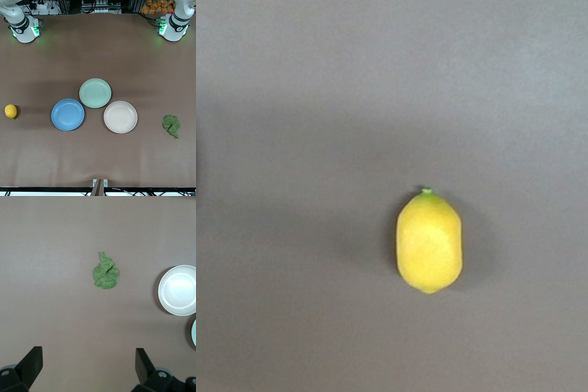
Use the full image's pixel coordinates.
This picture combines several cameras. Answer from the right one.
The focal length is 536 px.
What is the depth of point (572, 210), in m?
0.48
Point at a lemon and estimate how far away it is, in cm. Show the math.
Position in the image: (431, 241)
Opposite edges: (429, 188), (429, 293)
Apparent span = 293 - 188 = 105 px
Physical span ≈ 9.2 cm
Distance from the camera = focal length * physical span / apparent span = 536 * 9.2 / 105 = 47.0 cm
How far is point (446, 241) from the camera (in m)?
0.45
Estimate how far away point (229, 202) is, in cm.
51.9
